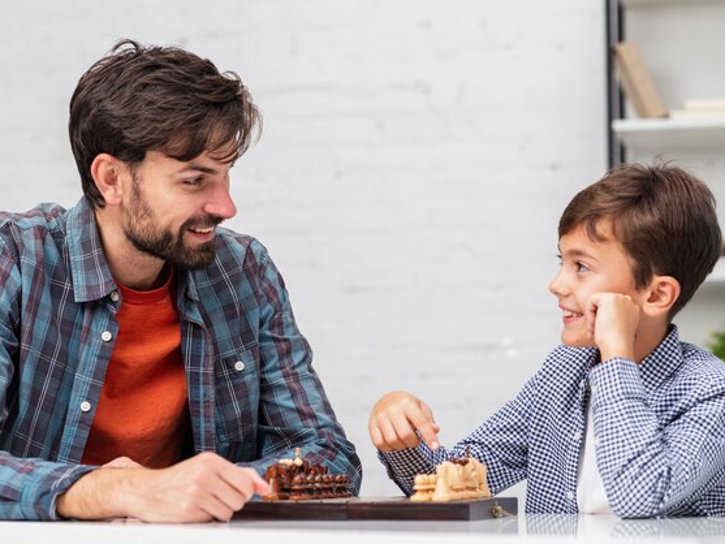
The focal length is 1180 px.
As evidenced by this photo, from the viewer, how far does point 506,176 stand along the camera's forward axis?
341cm

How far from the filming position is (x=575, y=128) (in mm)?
3373

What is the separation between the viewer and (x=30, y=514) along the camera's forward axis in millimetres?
1380

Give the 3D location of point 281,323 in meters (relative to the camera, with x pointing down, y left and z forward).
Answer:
(0.09, 0.14, 1.99)

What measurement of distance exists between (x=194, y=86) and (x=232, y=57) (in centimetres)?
180

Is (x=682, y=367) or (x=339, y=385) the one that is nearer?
(x=682, y=367)

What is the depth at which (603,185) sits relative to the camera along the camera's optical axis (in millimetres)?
1713

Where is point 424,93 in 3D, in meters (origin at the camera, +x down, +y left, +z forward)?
(-0.53, -0.18, 3.47)

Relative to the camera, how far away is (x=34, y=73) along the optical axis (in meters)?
3.73

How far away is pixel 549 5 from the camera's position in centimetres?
339

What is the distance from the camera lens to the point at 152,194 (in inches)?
72.9

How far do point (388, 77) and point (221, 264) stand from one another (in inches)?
65.9

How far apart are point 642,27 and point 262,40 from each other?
1129mm

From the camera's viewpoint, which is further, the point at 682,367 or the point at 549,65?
the point at 549,65

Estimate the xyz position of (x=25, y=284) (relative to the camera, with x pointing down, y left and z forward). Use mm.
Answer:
(18, 496, 1729)

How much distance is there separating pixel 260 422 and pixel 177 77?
0.58 metres

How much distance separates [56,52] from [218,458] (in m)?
2.74

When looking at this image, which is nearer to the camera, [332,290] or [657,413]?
[657,413]

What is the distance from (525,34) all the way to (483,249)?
25.0 inches

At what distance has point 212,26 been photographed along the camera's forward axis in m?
3.62

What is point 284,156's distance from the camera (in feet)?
11.6

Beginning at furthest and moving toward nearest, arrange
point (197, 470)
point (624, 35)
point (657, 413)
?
point (624, 35), point (657, 413), point (197, 470)

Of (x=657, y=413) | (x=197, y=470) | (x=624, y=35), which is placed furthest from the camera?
(x=624, y=35)
